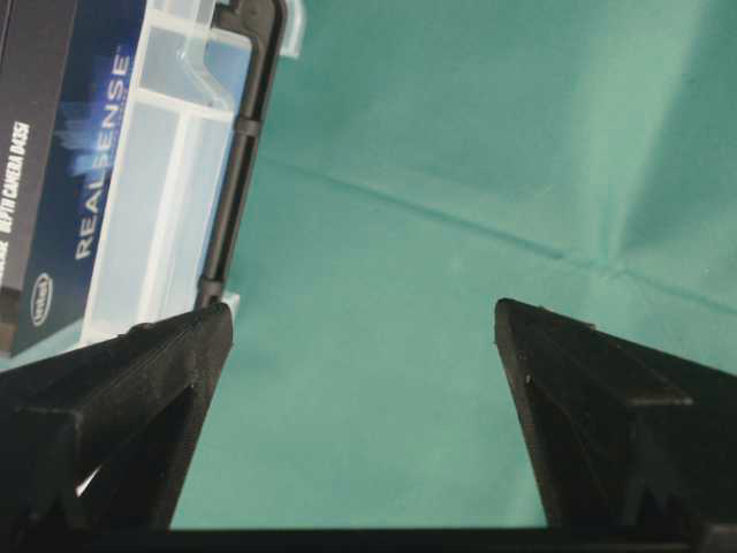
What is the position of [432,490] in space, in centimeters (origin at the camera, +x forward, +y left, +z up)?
(40.1, -3.7, -10.9)

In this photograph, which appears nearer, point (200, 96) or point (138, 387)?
point (138, 387)

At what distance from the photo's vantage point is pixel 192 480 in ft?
1.360

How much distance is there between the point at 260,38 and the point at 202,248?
0.081 meters

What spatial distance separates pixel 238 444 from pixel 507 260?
0.571ft

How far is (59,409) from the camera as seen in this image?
0.093 meters

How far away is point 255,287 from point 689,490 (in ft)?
1.056

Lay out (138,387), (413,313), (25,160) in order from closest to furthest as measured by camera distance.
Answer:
(138,387), (25,160), (413,313)

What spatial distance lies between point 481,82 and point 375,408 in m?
0.173

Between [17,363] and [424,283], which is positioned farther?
[424,283]

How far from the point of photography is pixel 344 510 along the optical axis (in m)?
0.409

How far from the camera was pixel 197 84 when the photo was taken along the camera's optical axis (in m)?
0.203

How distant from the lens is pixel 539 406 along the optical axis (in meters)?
0.135

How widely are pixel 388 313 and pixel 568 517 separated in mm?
266

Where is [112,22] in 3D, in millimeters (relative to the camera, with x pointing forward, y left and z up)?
(263, 89, 93)

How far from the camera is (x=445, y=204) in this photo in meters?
0.369

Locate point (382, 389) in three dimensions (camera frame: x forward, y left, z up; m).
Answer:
(0.392, -0.010, -0.054)

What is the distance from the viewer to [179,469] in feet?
0.440

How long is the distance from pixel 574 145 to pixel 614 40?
0.050 meters

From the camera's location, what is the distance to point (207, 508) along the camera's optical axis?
0.417 metres

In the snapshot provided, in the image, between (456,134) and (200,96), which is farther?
(456,134)

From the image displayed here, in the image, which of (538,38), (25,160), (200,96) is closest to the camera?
(200,96)

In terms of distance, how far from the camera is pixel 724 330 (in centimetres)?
36.5
